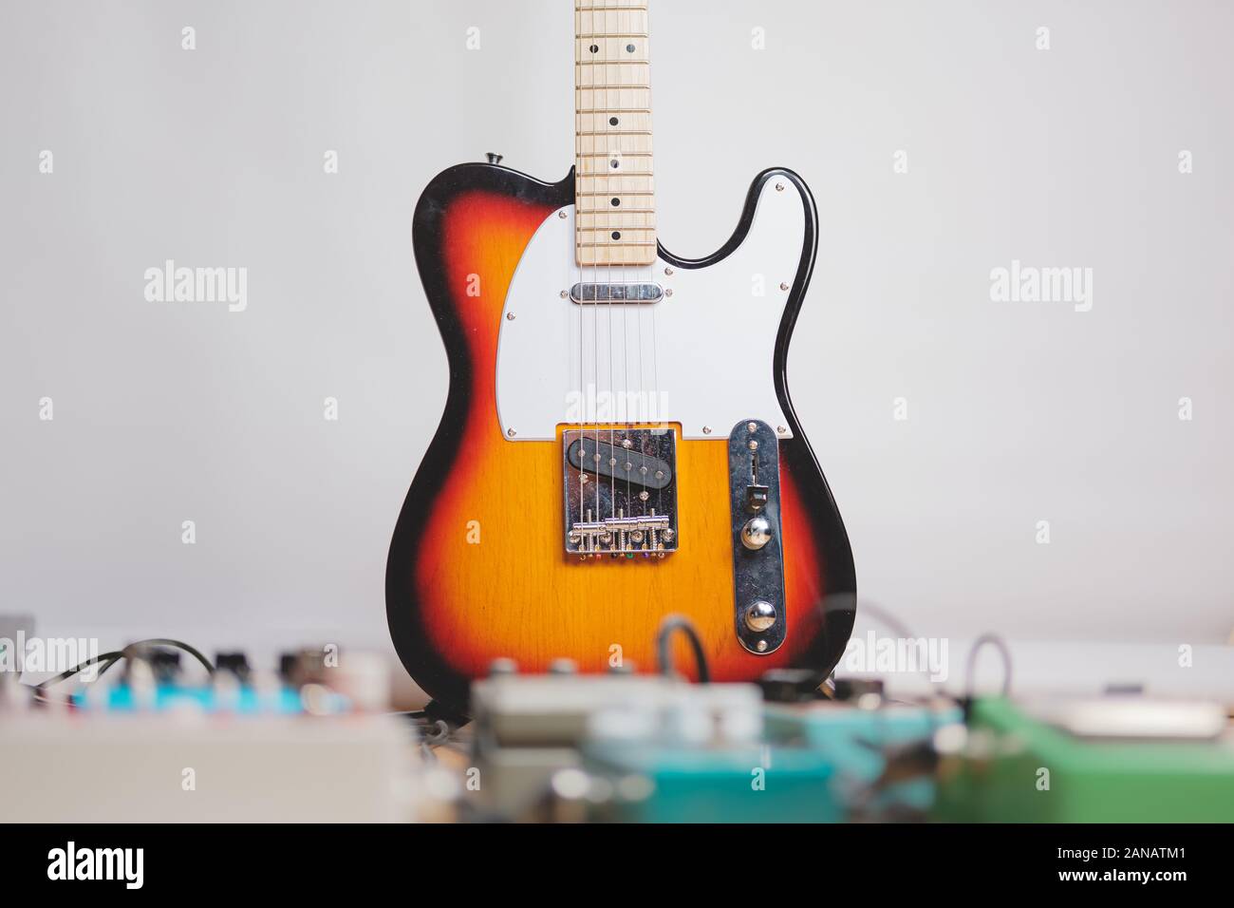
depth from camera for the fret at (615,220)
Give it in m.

1.046

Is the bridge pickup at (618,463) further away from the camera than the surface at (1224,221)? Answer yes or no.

No.

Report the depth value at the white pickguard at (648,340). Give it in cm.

104.1

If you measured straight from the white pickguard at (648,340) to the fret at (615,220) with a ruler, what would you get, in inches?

3.4

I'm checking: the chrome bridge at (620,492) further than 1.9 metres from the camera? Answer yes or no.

No.

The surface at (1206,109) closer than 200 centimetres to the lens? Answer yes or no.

Yes.

